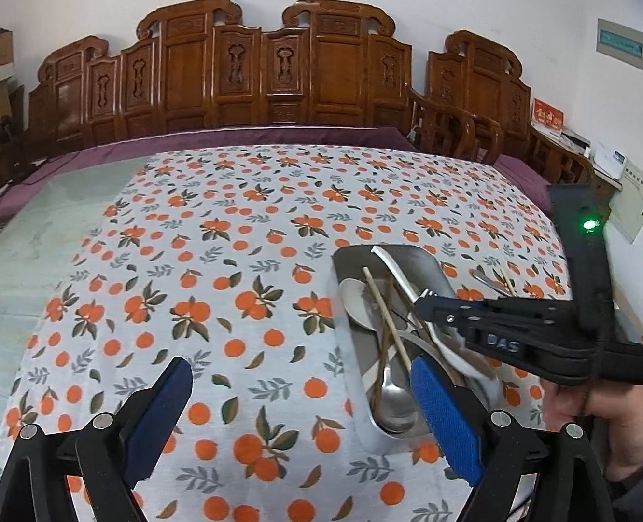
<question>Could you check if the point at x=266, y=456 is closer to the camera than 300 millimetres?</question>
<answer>yes</answer>
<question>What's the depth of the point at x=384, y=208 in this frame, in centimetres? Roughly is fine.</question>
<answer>50 centimetres or so.</answer>
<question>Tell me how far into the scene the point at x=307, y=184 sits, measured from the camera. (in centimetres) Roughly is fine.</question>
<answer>Looks like 54 centimetres.</answer>
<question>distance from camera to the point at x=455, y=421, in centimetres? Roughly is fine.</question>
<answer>It's 8 centimetres away.</answer>
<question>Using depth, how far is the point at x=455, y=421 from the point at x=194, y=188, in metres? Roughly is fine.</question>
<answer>Around 0.55 metres.</answer>
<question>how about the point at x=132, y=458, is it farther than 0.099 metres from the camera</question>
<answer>no</answer>
